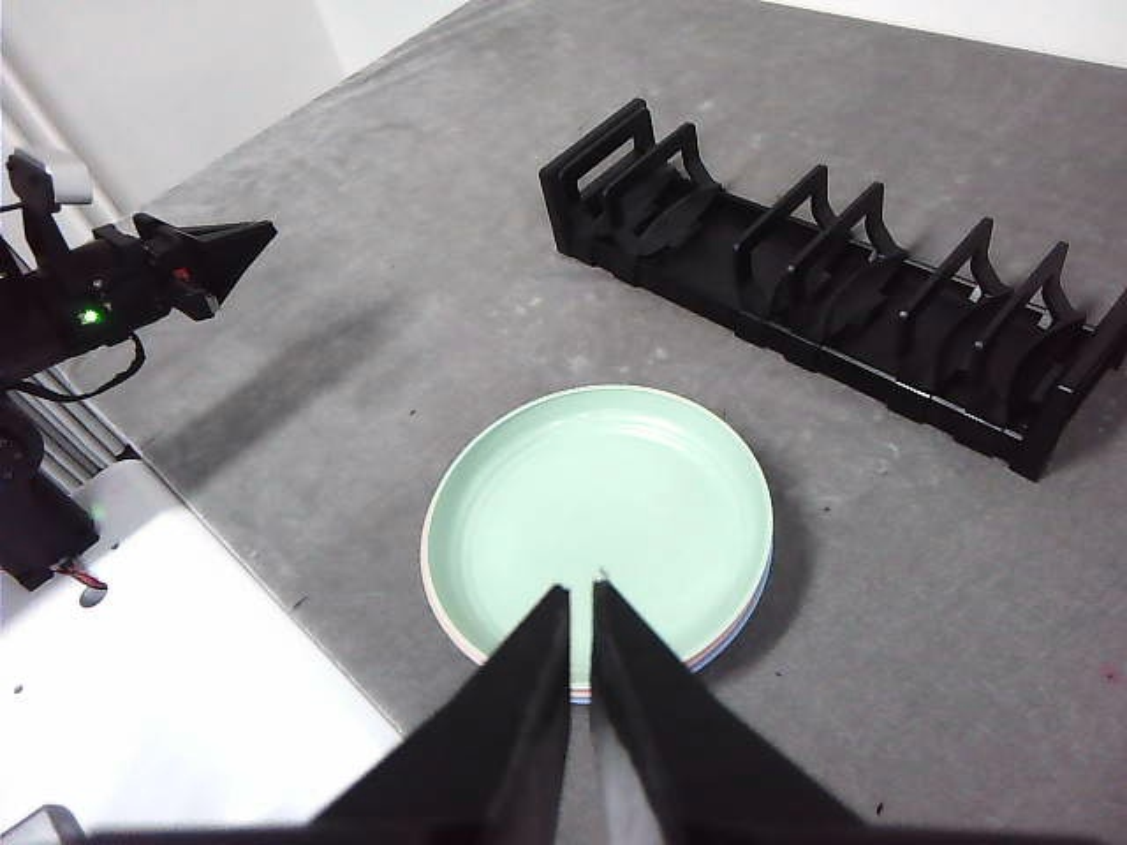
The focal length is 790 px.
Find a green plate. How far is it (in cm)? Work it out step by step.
Position in the image: (627, 484)
Endpoints: (425, 588), (766, 489)
Size in pixels = √((766 - 425)² + (588 - 489)²) = 355 px
Actual size ≈ 20.1 cm
Depth = focal length × actual size / size in pixels = 790 × 20.1 / 355 = 44.7 cm
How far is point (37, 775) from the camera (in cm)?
45.8
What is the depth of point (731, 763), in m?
0.07
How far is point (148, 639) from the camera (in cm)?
50.3
